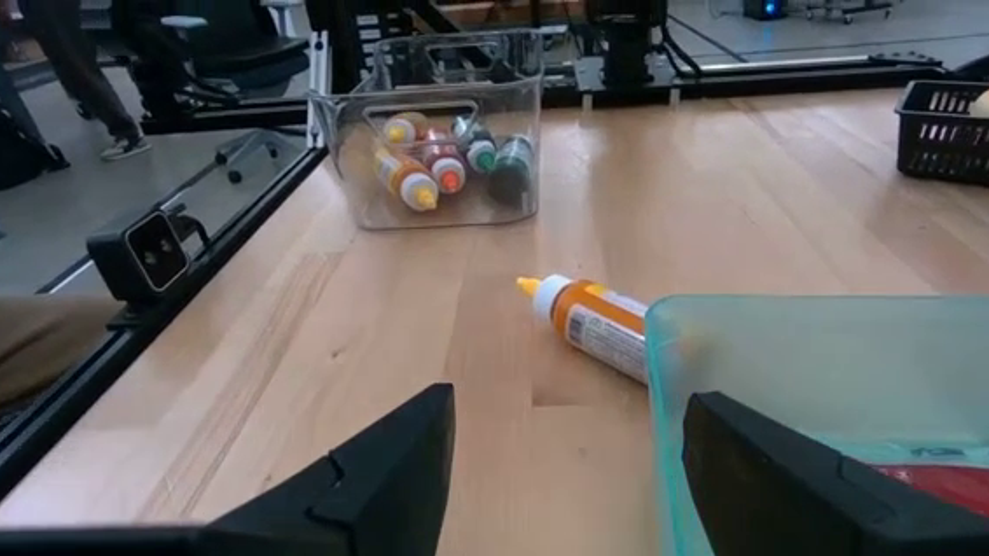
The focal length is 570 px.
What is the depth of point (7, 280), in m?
2.23
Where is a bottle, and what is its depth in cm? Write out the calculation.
Pixel: (589, 313)
Edge pixels: (573, 346), (604, 287)
Apparent span = √((604 − 573)² + (346 − 287)²) = 67 px
Actual span ≈ 3.5 cm
Depth = focal length × actual span ÷ apparent span = 570 × 3.5 ÷ 67 = 29.8 cm
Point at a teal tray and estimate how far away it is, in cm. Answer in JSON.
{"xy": [916, 378], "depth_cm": 22.4}
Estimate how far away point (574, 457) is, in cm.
24.5
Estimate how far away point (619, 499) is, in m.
0.23
